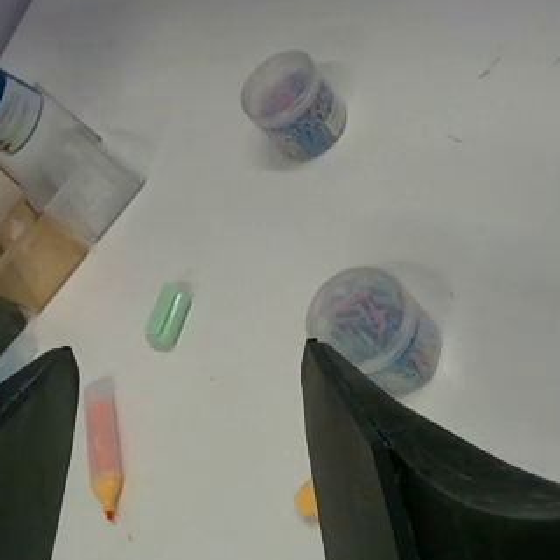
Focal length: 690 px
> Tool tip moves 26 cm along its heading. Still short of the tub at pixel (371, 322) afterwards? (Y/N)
N
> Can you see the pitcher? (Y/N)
N
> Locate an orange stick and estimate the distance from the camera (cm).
(102, 448), 49 cm
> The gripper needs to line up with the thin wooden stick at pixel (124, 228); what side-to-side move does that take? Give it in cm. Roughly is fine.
not in this picture
